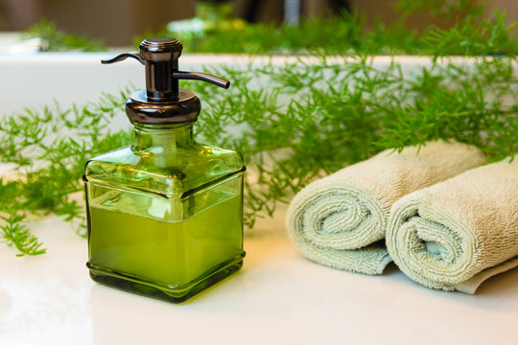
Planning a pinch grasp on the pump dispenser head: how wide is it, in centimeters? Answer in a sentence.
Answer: It measures about 5.4cm.
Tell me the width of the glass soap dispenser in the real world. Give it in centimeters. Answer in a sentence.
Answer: That'd be about 9.5cm.
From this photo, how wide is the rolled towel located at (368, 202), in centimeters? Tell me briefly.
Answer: Around 6.8cm across.
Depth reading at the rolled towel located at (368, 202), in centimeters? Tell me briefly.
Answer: Close to 62.7cm.
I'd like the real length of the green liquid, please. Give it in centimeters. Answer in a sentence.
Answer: I'd guess 9.5cm.
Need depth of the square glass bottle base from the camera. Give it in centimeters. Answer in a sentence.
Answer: I'd estimate 59.8cm.
